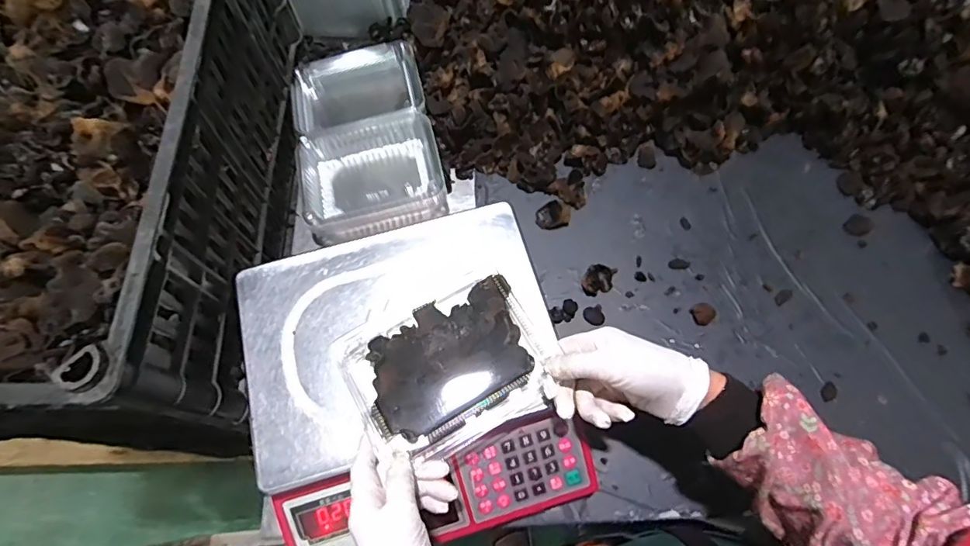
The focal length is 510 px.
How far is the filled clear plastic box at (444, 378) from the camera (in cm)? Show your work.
Edges: (357, 407), (532, 324)
True span ≈ 17.7 cm
Apparent span = √((532 - 357)² + (407 - 324)²) = 194 px
Depth = focal length × true span / apparent span = 510 × 17.7 / 194 = 46.5 cm
